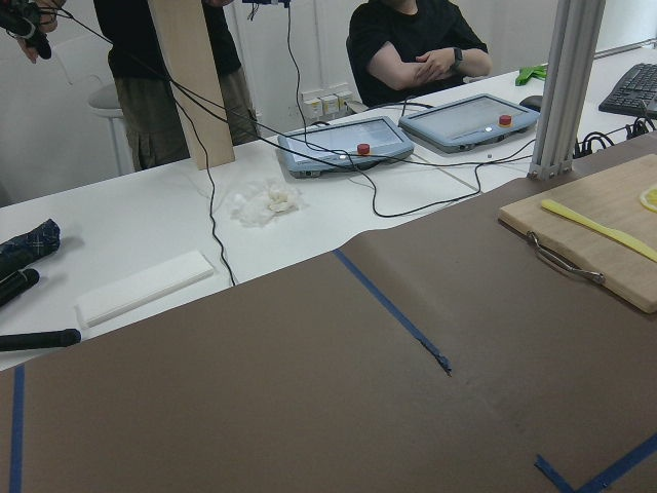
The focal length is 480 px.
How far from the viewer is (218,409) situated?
465mm

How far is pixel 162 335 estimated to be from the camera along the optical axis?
0.553 metres

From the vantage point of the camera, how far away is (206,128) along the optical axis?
3.608 feet

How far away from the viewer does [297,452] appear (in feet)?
1.383

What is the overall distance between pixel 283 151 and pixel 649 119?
0.897 m

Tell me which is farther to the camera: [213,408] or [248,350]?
[248,350]

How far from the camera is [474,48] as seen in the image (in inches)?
67.06

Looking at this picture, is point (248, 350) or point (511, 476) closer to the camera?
point (511, 476)

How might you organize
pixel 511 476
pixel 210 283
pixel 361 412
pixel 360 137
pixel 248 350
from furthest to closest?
pixel 360 137, pixel 210 283, pixel 248 350, pixel 361 412, pixel 511 476

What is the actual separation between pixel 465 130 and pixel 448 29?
77.9 cm

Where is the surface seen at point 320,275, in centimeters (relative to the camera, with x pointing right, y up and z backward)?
(-1.1, -3.4, -61.9)

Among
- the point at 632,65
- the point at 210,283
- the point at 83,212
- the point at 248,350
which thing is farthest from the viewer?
the point at 632,65

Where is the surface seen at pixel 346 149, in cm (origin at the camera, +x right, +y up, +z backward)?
(4.0, 23.1, -110.6)

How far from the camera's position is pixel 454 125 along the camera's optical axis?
1.181 m

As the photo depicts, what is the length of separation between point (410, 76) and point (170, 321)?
1.346 metres

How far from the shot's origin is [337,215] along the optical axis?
93.5 cm

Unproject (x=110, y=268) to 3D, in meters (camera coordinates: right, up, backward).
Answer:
(-0.388, -0.034, -0.847)

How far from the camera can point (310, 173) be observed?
1.059 m

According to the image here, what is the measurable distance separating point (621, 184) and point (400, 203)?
380 millimetres

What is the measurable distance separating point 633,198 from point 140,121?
1.239m

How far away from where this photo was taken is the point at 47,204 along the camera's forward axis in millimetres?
1067

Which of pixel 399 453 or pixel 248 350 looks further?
pixel 248 350

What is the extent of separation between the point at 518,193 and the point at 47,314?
30.02 inches
